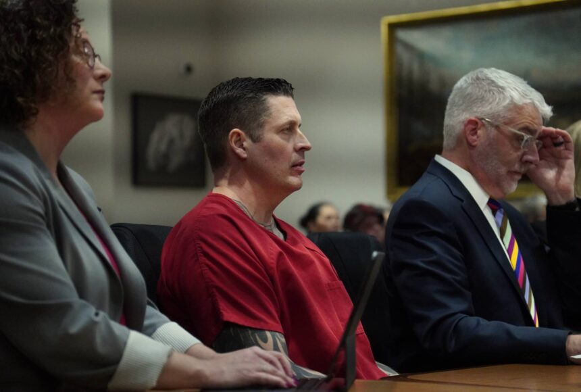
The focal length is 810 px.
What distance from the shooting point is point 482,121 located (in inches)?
117

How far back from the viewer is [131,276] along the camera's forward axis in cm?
174

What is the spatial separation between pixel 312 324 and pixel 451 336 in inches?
19.1

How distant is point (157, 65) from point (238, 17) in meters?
1.17

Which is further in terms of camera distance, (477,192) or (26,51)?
(477,192)

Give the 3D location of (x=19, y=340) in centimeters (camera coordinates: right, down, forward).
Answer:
(-51, 27, 152)

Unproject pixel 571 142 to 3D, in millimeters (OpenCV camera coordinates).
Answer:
(1088, -205, 3137)

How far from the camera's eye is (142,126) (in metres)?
7.71

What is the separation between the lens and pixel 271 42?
8242 mm

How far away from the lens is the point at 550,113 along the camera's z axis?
3.05 m

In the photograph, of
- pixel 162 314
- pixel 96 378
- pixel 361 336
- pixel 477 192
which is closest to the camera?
pixel 96 378

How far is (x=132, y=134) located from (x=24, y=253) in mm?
6270

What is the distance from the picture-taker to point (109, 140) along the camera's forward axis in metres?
6.80

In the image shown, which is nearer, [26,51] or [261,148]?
[26,51]

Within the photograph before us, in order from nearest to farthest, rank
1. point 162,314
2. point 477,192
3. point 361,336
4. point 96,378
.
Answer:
1. point 96,378
2. point 162,314
3. point 361,336
4. point 477,192

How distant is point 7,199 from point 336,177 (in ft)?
20.8

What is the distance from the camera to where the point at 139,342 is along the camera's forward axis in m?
1.55

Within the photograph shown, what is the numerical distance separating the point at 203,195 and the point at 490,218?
18.2 ft

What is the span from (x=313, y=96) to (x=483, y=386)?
6309 mm

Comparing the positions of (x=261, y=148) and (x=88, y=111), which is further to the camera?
(x=261, y=148)

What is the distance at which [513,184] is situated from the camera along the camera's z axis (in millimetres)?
2955

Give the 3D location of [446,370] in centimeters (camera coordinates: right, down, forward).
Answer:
(43, 48, 224)

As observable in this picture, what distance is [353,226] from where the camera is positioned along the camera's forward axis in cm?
636
